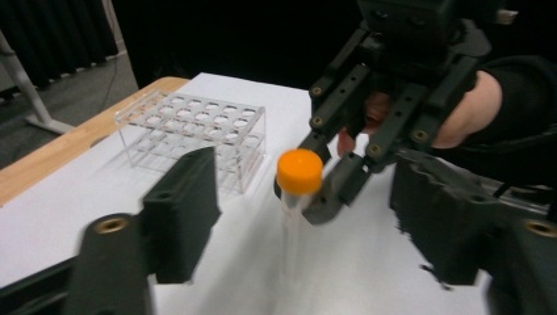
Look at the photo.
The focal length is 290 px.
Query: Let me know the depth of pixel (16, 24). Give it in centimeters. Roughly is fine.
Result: That's 171cm.
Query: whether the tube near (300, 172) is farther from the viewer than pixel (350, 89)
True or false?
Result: false
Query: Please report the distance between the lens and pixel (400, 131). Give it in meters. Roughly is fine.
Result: It's 0.15m away.
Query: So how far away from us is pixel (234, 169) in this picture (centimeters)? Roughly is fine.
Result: 35cm or so.
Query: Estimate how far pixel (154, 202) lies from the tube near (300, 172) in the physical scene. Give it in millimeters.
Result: Roughly 71mm.
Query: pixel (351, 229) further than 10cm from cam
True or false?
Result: true
